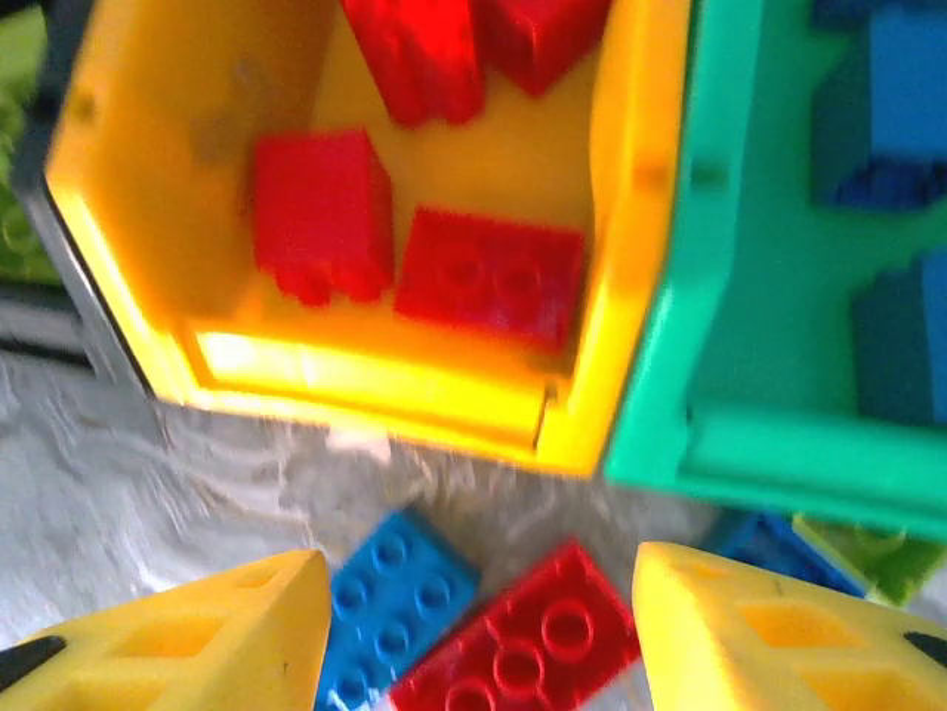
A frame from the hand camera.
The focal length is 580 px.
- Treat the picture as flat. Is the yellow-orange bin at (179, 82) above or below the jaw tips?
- above
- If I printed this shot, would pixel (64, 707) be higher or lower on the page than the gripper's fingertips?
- lower
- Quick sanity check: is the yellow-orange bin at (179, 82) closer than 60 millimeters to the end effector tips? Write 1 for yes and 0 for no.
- 0
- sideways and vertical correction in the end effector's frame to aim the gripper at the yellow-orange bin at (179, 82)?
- left 71 millimeters; up 73 millimeters
